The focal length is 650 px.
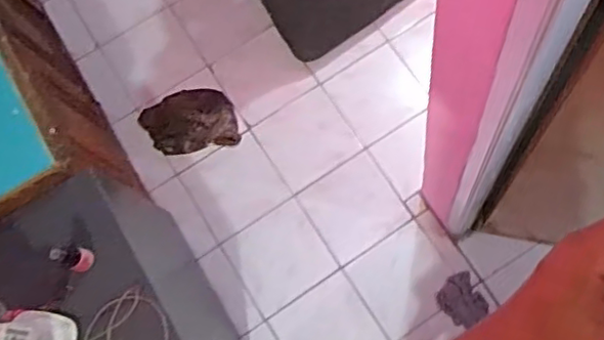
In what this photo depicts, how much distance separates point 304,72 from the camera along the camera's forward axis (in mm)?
2580

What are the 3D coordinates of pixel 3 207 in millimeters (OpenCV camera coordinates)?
(-830, 103, 1974)

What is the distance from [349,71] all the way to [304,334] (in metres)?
1.013

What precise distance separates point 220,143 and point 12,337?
1.190 metres

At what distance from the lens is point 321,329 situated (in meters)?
2.450

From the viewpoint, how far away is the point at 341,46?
2540mm

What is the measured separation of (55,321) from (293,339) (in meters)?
0.897

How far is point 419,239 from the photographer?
93.53 inches

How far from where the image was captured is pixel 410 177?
2.416 metres

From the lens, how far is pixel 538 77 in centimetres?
88.4

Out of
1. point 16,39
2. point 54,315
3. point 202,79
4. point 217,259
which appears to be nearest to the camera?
point 54,315

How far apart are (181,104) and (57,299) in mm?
1126

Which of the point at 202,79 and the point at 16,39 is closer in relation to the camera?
the point at 16,39

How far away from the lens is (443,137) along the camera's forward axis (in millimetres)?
1494

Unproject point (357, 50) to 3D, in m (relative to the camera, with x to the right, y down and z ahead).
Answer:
(0.218, -0.464, 2.525)

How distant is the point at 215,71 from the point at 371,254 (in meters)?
0.949

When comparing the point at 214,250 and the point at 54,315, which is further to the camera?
the point at 214,250

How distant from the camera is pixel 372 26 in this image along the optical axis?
97.81 inches

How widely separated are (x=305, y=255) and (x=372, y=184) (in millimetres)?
367

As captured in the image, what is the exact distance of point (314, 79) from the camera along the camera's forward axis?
2527mm

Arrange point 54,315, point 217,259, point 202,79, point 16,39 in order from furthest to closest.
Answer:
point 202,79 > point 217,259 > point 16,39 > point 54,315

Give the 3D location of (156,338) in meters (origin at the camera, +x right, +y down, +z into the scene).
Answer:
(-0.378, 0.443, 1.804)

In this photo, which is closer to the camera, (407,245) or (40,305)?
(40,305)
